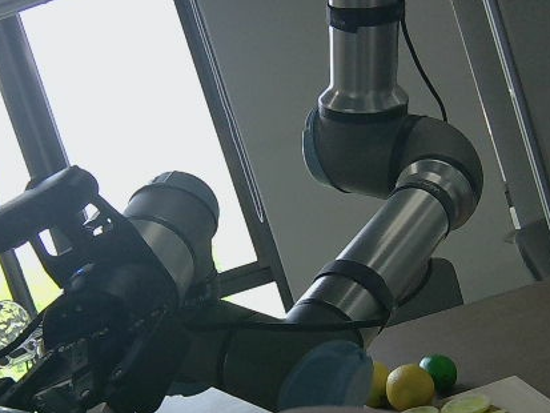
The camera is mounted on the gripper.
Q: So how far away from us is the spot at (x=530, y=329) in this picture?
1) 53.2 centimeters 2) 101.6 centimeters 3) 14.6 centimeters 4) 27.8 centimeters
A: 2
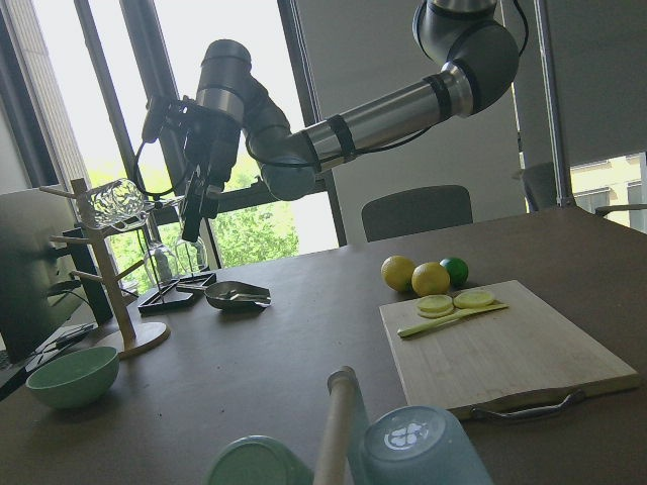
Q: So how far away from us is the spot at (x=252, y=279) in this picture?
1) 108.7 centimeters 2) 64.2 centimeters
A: 1
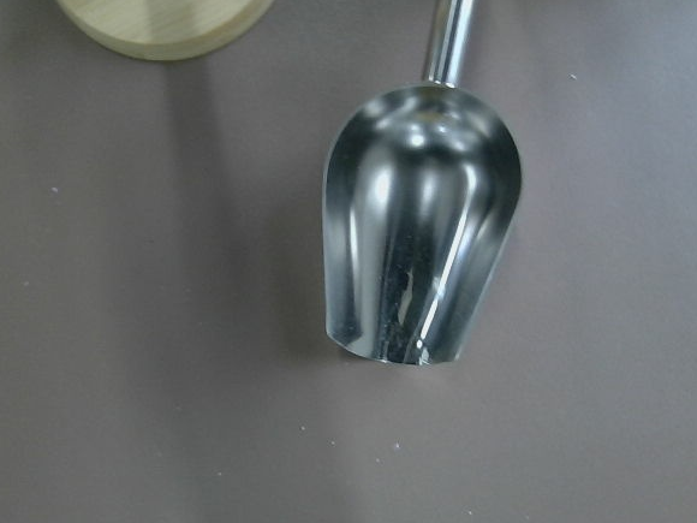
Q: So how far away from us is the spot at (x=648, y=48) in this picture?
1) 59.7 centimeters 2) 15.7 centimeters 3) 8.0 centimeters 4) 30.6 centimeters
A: 4
